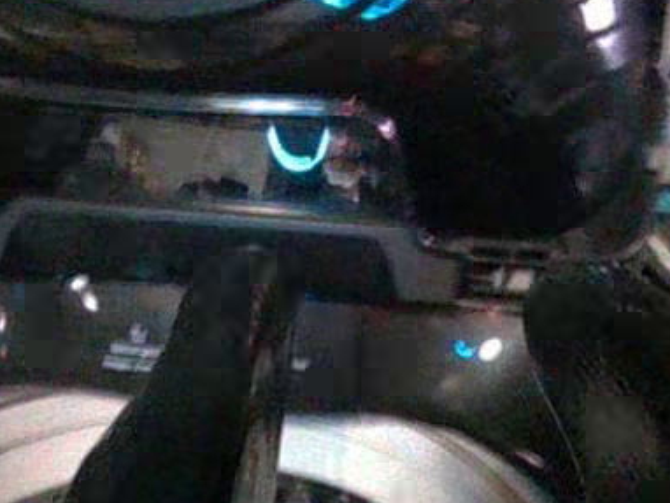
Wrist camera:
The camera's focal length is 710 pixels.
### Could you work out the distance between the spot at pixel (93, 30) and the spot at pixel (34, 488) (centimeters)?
28.2 centimeters

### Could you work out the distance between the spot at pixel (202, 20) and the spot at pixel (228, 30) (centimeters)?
1.4 centimeters

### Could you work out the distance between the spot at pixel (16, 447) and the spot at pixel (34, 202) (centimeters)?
15.6 centimeters

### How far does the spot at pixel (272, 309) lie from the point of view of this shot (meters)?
0.085 meters

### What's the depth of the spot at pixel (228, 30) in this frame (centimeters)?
35.3 centimeters

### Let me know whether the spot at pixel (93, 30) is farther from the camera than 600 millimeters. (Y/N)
N

